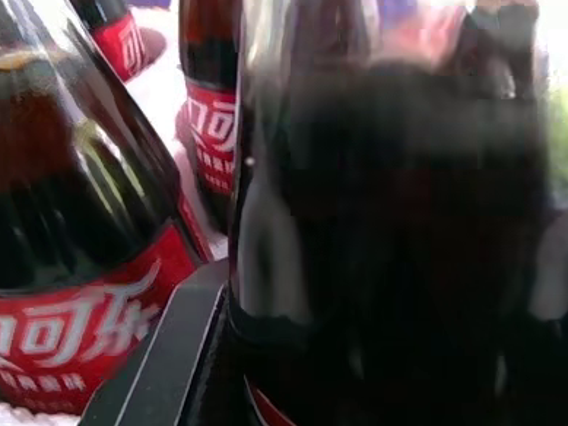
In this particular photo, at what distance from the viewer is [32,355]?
112mm

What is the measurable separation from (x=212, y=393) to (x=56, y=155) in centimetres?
6.1

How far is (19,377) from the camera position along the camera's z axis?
0.114 meters

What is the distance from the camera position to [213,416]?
0.067 meters

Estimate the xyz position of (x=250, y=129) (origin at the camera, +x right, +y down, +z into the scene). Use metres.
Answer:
(-0.004, -0.009, 0.065)

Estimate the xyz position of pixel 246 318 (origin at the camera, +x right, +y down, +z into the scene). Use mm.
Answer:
(-4, 12, 68)

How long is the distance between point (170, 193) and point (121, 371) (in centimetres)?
6.5

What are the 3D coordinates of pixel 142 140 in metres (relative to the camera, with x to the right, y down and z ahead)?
(-0.029, -0.015, 0.123)

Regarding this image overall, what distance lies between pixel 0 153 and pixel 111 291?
0.103 ft

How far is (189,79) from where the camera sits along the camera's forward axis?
0.162 metres

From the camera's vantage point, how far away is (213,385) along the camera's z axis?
0.067 meters

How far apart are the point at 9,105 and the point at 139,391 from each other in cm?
6.5

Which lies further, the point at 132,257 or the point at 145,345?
the point at 132,257

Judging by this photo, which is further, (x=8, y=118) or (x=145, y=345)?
(x=8, y=118)

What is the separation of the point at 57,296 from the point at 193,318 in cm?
4.8

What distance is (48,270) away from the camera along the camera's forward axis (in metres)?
0.108

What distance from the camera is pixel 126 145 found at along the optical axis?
118 mm

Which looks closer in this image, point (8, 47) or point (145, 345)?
point (145, 345)

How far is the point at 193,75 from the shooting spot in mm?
159

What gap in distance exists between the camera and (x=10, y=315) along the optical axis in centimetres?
10.9
